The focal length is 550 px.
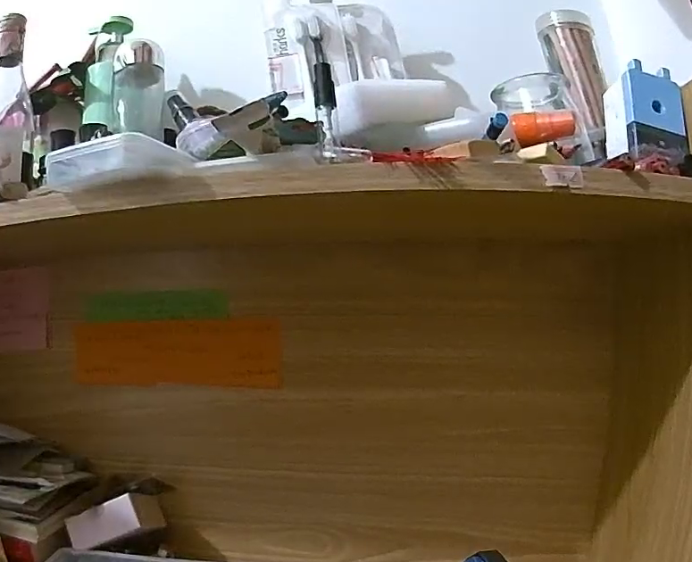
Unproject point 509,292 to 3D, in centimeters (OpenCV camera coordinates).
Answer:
(14.9, 0.5, 49.0)

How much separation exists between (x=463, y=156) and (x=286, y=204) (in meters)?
0.102

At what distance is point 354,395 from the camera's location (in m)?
0.491

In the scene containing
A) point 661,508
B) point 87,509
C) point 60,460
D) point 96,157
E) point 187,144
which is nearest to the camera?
point 96,157

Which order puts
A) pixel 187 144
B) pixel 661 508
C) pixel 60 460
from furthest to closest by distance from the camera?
pixel 60 460, pixel 661 508, pixel 187 144

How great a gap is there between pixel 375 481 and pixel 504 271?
0.742 feet

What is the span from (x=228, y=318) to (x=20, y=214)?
0.241 m

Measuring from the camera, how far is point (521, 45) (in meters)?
0.522

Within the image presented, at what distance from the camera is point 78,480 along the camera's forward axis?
43.9 cm

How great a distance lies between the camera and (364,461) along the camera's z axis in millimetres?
487

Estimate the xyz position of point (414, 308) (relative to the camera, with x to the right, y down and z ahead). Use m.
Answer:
(0.061, 0.023, 0.492)

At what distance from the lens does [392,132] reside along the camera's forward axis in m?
0.329

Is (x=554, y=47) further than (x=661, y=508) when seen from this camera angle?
Yes

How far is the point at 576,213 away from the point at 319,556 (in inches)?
15.03

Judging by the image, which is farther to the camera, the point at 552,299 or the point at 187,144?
the point at 552,299

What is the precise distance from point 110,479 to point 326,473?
203 mm

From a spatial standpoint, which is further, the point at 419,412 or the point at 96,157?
the point at 419,412

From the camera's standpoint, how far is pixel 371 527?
19.01 inches

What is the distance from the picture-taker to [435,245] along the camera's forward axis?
49.4 centimetres

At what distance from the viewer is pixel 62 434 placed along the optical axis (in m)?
0.493

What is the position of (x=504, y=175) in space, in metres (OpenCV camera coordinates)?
(0.083, -0.057, 0.277)

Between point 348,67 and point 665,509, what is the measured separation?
1.424 feet

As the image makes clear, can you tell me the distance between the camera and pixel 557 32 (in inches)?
17.13
